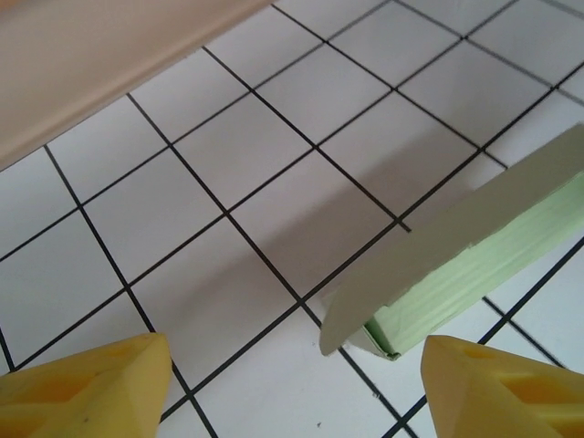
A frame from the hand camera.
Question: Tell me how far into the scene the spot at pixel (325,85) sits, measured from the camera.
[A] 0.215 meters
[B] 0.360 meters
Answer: B

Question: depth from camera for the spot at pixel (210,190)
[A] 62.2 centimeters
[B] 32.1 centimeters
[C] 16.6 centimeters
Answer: B

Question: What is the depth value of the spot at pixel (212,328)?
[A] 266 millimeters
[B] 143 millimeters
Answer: A

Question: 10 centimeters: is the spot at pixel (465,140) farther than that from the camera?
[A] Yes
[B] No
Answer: A

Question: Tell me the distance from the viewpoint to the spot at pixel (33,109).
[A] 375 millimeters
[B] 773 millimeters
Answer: A

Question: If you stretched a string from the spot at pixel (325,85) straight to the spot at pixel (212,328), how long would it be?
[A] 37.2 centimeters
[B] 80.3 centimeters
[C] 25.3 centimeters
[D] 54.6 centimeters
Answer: C

